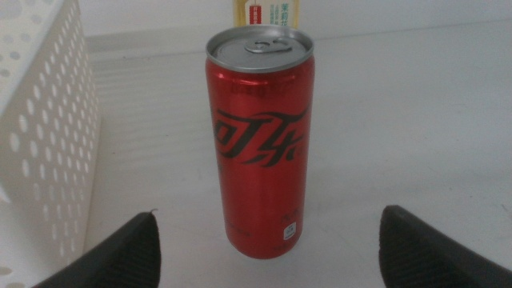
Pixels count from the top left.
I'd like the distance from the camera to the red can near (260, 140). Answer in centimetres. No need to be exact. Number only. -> 19
